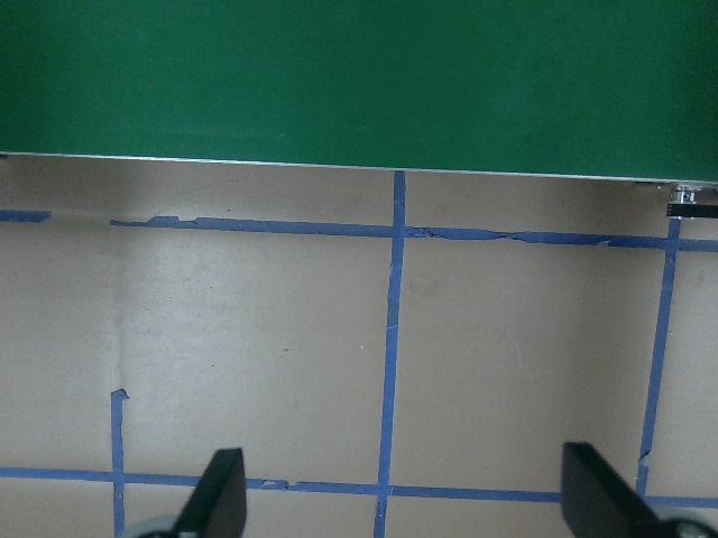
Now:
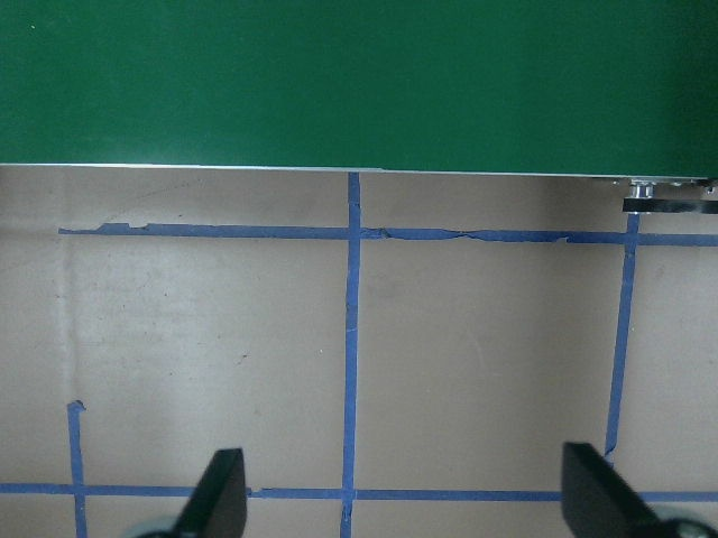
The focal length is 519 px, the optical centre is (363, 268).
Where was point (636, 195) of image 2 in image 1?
[681, 200]
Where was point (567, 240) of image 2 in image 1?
[608, 243]
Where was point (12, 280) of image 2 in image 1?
[63, 269]
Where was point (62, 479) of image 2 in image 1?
[102, 466]
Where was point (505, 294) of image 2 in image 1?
[545, 295]
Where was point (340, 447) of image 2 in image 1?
[377, 443]
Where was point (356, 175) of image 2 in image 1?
[401, 174]
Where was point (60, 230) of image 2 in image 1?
[111, 221]
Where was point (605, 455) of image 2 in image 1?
[638, 459]
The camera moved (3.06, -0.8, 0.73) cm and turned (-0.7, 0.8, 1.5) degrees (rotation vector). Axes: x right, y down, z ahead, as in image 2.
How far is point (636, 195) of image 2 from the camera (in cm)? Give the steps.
In image 1: (681, 200)
Lens distortion: small
With the camera's turn undone = (681, 200) rotated by (0.7, -0.8, -1.5) degrees = (670, 186)
Disparity in x = 670 - 636 = 34 px
Pixels from centre = 670 - 363 = 307 px
Depth = (focal length * move right - pixels from centre * move ahead) / disparity = (519 * 3.06 - 307 * 0.73) / 34 = (1588.14 - 224.11) / 34 = 1364.03 / 34 = 40.1 cm
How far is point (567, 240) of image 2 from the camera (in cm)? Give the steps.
In image 1: (608, 243)
Lens distortion: small
With the camera's turn undone = (608, 243) rotated by (0.7, -0.8, -1.5) degrees = (599, 231)
Disparity in x = 599 - 567 = 32 px
Pixels from centre = 599 - 363 = 236 px
Depth = (focal length * move right - pixels from centre * move ahead) / disparity = (519 * 3.06 - 236 * 0.73) / 32 = (1588.14 - 172.28) / 32 = 1415.86 / 32 = 44.2 cm
